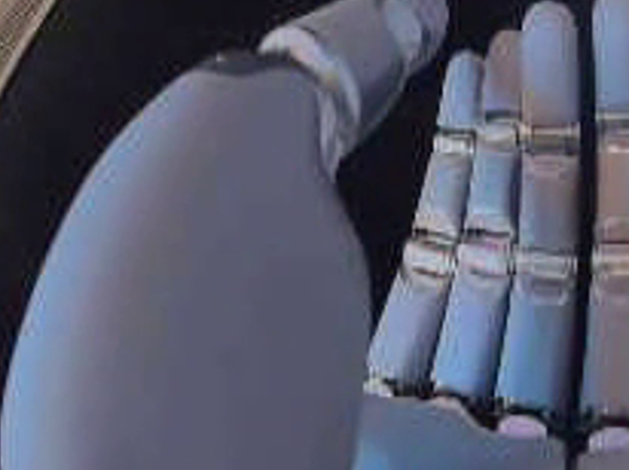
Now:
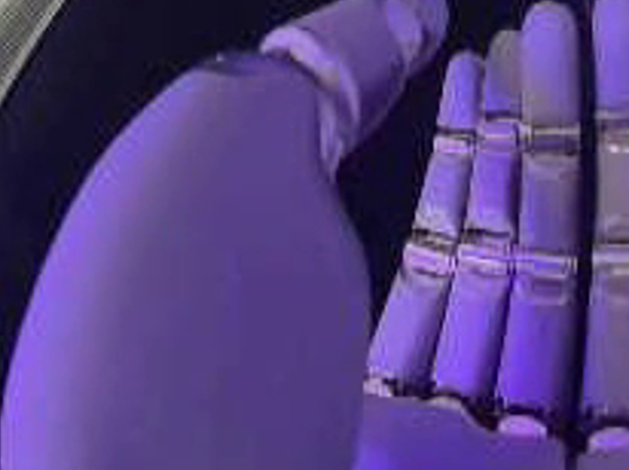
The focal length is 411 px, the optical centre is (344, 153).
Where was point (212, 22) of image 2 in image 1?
[203, 12]
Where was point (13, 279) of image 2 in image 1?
[10, 281]
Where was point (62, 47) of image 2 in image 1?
[54, 47]
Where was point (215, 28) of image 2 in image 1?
[206, 17]
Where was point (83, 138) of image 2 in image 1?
[77, 136]
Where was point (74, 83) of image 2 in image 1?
[67, 82]
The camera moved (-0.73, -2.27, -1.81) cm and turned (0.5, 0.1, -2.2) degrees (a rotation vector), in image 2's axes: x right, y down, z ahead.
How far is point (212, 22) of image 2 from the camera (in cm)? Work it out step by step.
Match in image 1: (203, 12)
Lens distortion: too large to triangulate
Depth by eye ≈ 95.9 cm
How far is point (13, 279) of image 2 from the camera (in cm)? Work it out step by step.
Match in image 1: (10, 281)
Lens distortion: too large to triangulate
Depth by eye ≈ 75.6 cm
